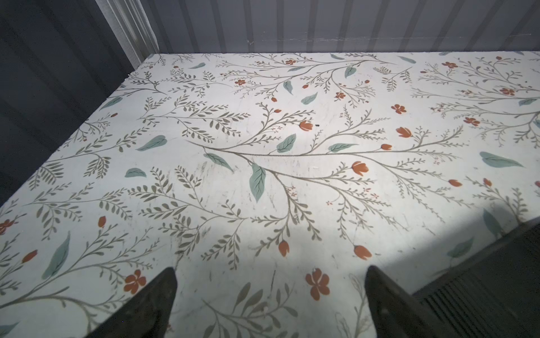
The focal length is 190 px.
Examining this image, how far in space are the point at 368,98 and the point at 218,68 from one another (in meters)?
0.230

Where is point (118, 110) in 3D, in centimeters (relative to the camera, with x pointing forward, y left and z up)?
(25.4, 20.3, 7.3)

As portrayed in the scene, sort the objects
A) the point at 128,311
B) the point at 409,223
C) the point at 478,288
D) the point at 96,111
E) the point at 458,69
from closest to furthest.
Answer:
the point at 128,311, the point at 478,288, the point at 409,223, the point at 96,111, the point at 458,69

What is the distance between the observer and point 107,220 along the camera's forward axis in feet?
0.534

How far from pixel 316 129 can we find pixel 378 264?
0.444 ft

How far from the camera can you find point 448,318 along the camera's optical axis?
9.3 cm

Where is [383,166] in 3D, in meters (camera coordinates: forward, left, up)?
(0.182, -0.109, 0.003)

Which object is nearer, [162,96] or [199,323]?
[199,323]

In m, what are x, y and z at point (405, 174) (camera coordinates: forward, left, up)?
(0.176, -0.126, -0.004)

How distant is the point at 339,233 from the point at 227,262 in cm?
8.8

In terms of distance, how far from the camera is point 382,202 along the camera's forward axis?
16.1 cm

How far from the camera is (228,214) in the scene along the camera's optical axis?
6.33 inches

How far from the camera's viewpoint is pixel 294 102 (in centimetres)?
24.8

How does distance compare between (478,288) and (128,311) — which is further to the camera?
(478,288)

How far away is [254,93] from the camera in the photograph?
0.865ft

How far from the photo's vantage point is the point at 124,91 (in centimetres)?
28.1

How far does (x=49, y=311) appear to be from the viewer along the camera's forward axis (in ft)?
0.413

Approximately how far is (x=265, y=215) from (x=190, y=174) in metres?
0.085

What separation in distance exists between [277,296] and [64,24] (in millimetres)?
401

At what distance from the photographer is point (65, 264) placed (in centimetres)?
14.3

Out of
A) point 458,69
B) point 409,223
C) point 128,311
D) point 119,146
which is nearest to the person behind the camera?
point 128,311

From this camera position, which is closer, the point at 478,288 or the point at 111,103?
the point at 478,288

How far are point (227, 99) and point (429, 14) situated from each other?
14.13 inches
